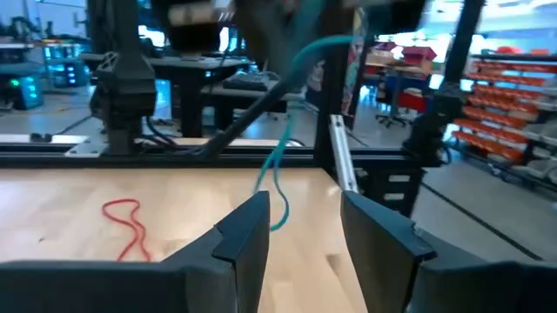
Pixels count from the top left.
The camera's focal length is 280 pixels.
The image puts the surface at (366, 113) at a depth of 5.17 metres.
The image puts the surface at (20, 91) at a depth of 3.61 metres.
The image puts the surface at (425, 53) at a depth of 4.20 metres.
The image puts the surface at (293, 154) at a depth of 0.57 metres.
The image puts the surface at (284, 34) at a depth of 0.17 metres.
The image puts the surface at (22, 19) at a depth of 3.98 metres.
